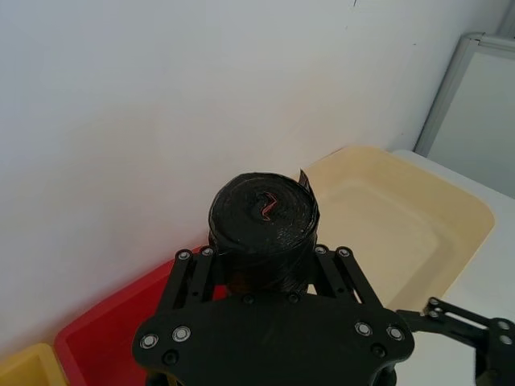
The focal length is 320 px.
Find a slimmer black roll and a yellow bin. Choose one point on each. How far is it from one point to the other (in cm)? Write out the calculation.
Slimmer black roll: pixel (263, 213), depth ≈ 14.9 cm
Yellow bin: pixel (35, 366), depth ≈ 28.0 cm
Offset across the image ≈ 24.9 cm
Depth offset = 28.0 − 14.9 = 13.1 cm
Straight-line distance = √(offset across the image² + depth offset²) = √(24.9² + 13.1²) = 28.1 cm
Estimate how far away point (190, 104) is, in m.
0.298
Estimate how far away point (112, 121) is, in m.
0.254
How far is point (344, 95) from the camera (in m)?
0.477
